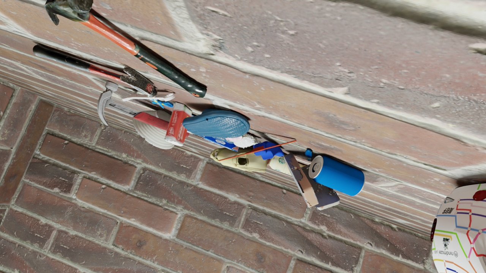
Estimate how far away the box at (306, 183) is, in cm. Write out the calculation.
Edge pixels: (284, 156), (336, 205)
Physical size parallel to the image plane ≈ 21.8 cm
Size in the image = √((336 - 284)² + (205 - 156)²) = 71 px
Focal length ≈ 350 px
Depth = focal length × physical size / size in the image = 350 × 21.8 / 71 = 107.5 cm
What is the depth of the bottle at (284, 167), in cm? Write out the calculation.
Edge pixels: (267, 164), (304, 165)
Physical size parallel to the image plane ≈ 13.9 cm
Size in the image = √((304 - 267)² + (165 - 164)²) = 37 px
Depth = focal length × physical size / size in the image = 350 × 13.9 / 37 = 131.5 cm
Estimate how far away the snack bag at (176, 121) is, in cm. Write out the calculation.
Edge pixels: (184, 104), (174, 144)
Physical size parallel to the image plane ≈ 12.1 cm
Size in the image = √((184 - 174)² + (144 - 104)²) = 41 px
Depth = focal length × physical size / size in the image = 350 × 12.1 / 41 = 103.3 cm
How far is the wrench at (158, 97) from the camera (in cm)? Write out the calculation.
Edge pixels: (122, 98), (174, 98)
Physical size parallel to the image plane ≈ 14.6 cm
Size in the image = 174 - 122 = 52 px
Depth = focal length × physical size / size in the image = 350 × 14.6 / 52 = 98.3 cm
